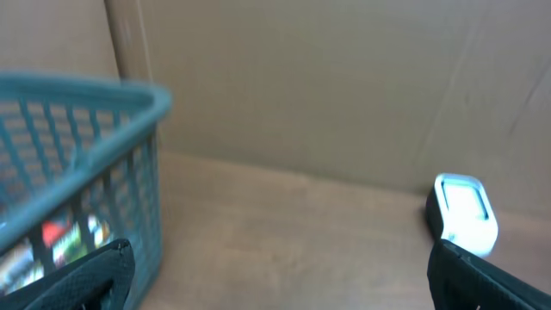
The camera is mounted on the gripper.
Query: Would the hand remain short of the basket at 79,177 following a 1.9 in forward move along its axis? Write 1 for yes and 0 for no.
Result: 1
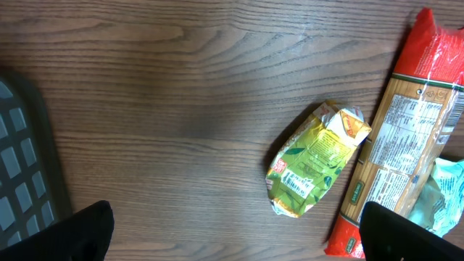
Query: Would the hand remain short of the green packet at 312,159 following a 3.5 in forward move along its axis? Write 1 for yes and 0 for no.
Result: 1
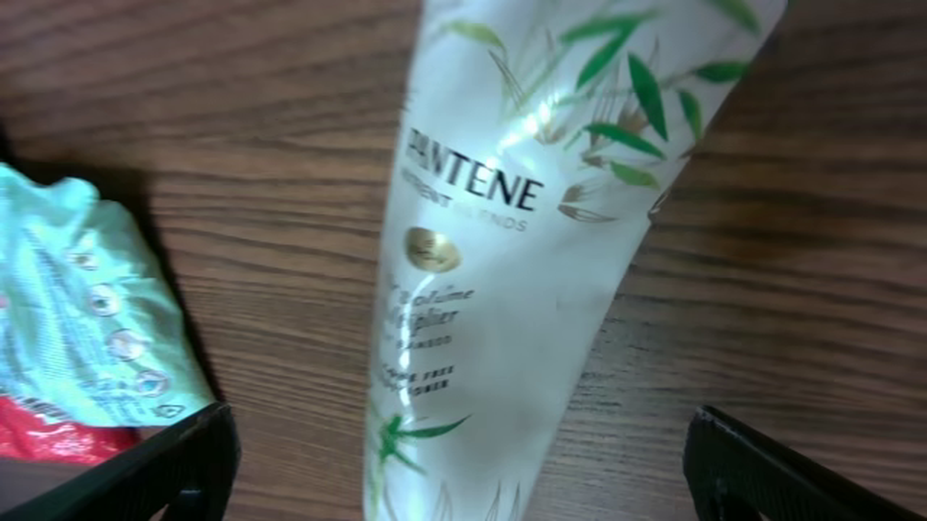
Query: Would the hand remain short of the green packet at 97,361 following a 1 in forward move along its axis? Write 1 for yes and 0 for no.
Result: 1
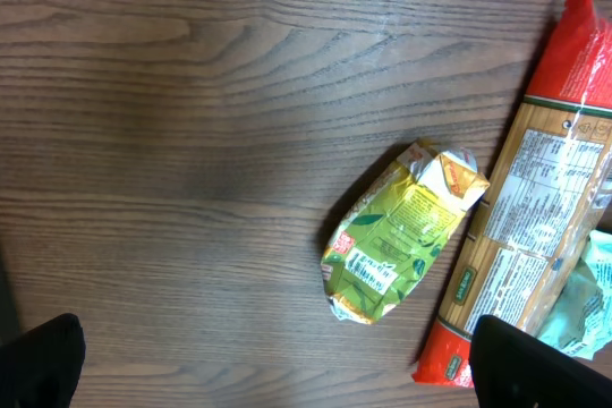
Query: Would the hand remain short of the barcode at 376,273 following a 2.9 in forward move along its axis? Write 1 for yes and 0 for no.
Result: 1
